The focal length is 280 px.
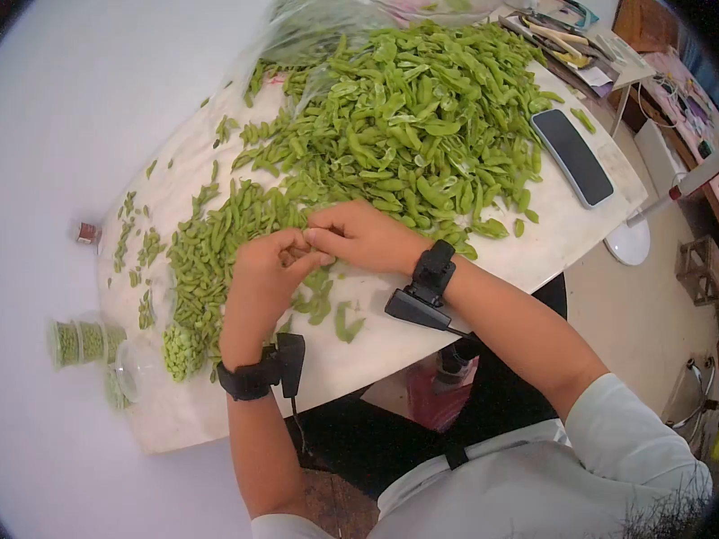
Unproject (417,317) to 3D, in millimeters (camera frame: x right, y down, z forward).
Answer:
(65, 53, 301)

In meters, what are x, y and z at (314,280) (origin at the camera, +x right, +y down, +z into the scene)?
(-0.059, 0.015, 0.360)

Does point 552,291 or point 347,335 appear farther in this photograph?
point 552,291

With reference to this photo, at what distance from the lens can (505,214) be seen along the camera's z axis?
0.314 m

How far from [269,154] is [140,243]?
15.07 inches

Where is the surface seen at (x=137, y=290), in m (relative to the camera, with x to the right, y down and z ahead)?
(-0.492, 0.041, 0.467)

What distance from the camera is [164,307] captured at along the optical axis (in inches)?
16.65

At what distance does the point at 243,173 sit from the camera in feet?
1.397

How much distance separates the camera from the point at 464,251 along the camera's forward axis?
0.318 meters

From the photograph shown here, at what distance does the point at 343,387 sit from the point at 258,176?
349 millimetres

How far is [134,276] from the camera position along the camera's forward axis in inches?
18.74

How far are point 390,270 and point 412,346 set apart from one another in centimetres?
11.4

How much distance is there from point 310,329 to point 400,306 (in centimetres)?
12.3

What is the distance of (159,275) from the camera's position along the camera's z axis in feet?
1.451

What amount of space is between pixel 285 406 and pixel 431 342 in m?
0.195

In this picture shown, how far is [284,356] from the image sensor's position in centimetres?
27.0

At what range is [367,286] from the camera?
1.131ft

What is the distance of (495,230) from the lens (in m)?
0.313

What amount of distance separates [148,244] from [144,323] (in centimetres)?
17.2
